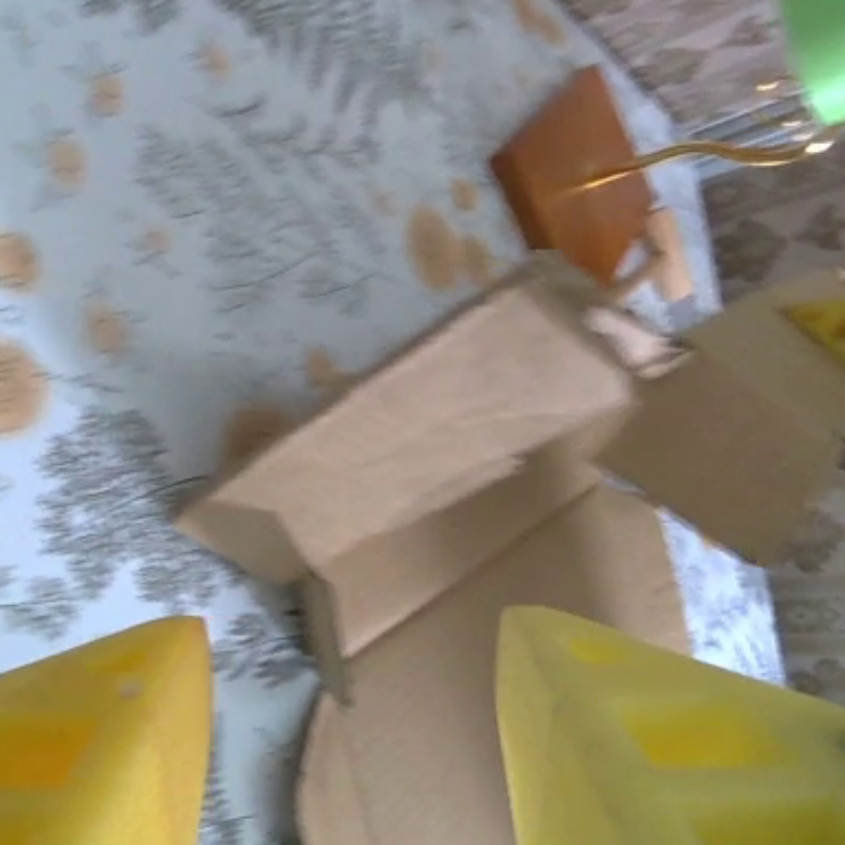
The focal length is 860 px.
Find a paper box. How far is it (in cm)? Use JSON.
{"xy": [468, 530], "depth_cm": 40.7}
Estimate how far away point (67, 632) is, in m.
0.248
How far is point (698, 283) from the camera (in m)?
0.783
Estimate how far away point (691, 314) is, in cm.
74.8
